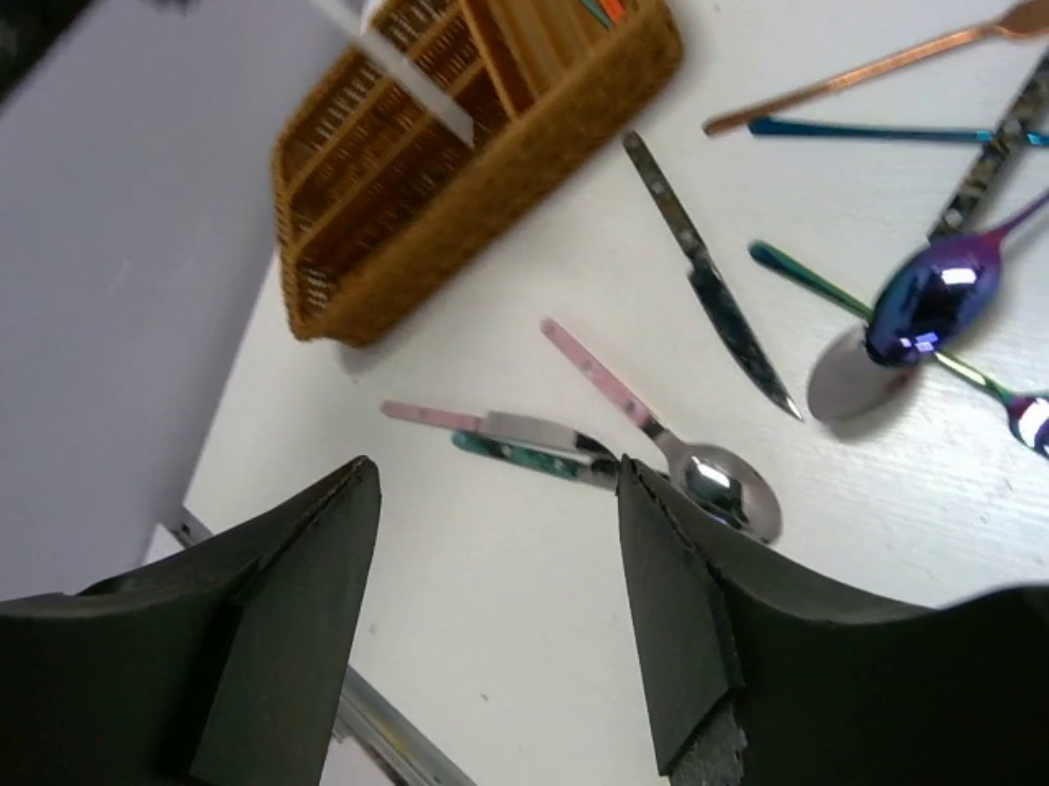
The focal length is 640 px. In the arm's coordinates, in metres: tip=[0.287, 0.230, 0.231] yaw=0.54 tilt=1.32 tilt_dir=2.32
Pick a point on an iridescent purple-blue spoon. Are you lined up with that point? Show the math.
Iridescent purple-blue spoon: pixel (941, 290)
Where the gripper would land, going straight down: (796, 563)
Gap right in the picture ~ 0.086 m
Gap up in the picture ~ 0.110 m
Picture right, in the arm's axes = (cos(yaw), sin(yaw)) = (cos(0.54), sin(0.54)) = (0.858, 0.514)
Picture up, in the arm's axes = (-sin(yaw), cos(yaw)) = (-0.514, 0.858)
Move = gap right * picture right + gap up * picture up = 0.086 * (0.858, 0.514) + 0.110 * (-0.514, 0.858) = (0.017, 0.139) m
New position = tip + move = (0.287, 0.230) + (0.017, 0.139) = (0.304, 0.369) m
Distance to move = sqrt(0.017**2 + 0.139**2) = 0.140 m
Lined up (within 0.02 m)? 0.140 >= 0.02, so no
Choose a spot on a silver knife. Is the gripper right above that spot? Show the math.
Silver knife: pixel (708, 285)
Where the gripper would land, going straight down: (796, 563)
Gap right in the picture ~ -0.025 m
Gap up in the picture ~ 0.160 m
Picture right, in the arm's axes = (cos(yaw), sin(yaw)) = (cos(0.54), sin(0.54)) = (0.858, 0.514)
Picture up, in the arm's axes = (-sin(yaw), cos(yaw)) = (-0.514, 0.858)
Move = gap right * picture right + gap up * picture up = -0.025 * (0.858, 0.514) + 0.160 * (-0.514, 0.858) = (-0.104, 0.124) m
New position = tip + move = (0.287, 0.230) + (-0.104, 0.124) = (0.183, 0.354) m
Distance to move = sqrt((-0.104)**2 + 0.124**2) = 0.162 m
Lined up (within 0.02 m)? 0.162 >= 0.02, so no
